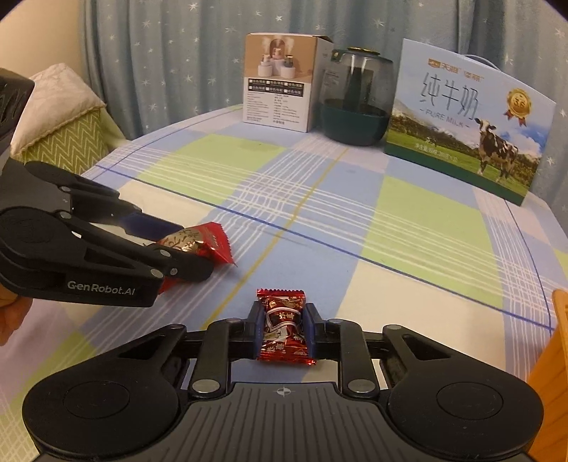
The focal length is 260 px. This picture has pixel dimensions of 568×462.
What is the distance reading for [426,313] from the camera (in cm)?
17.1

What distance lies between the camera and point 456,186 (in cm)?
33.2

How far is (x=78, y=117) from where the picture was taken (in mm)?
684

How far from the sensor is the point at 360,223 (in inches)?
9.71

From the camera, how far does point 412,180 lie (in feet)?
1.07

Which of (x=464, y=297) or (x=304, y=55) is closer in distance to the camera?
(x=464, y=297)

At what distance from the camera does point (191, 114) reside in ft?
2.61

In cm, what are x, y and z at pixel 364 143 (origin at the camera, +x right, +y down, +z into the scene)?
(13.1, -16.7, 39.9)

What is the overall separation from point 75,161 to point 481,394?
1.11 meters

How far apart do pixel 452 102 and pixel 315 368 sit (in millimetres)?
399

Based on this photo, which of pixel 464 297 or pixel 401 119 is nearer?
pixel 464 297

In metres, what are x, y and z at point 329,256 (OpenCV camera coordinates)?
(0.037, 0.008, 0.212)

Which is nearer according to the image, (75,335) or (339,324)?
(339,324)

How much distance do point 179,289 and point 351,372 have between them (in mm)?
150

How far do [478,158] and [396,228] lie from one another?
0.24m

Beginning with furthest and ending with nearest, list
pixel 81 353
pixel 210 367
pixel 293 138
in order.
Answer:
pixel 293 138 → pixel 81 353 → pixel 210 367

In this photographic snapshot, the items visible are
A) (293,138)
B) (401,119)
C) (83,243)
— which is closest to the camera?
(83,243)

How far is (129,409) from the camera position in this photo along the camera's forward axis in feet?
0.14

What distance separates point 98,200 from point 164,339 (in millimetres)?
125

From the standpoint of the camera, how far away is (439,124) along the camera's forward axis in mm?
325

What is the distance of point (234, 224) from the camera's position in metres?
0.24

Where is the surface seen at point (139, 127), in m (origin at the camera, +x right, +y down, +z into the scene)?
(-0.654, -0.535, 0.987)
